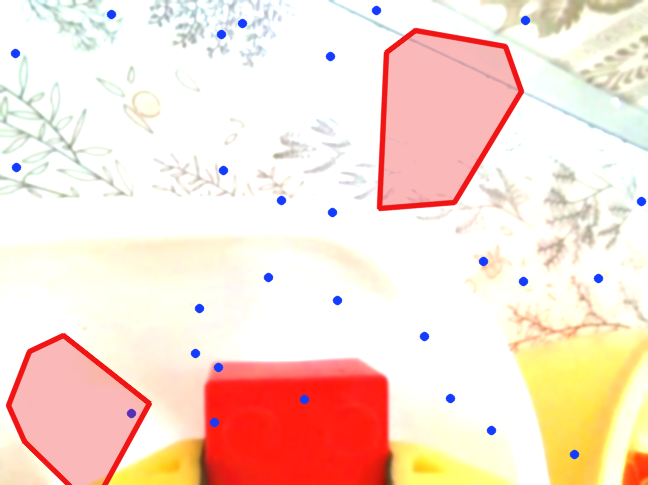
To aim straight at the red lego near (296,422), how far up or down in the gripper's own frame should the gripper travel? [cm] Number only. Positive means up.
1.8
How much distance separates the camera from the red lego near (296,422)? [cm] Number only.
8.0
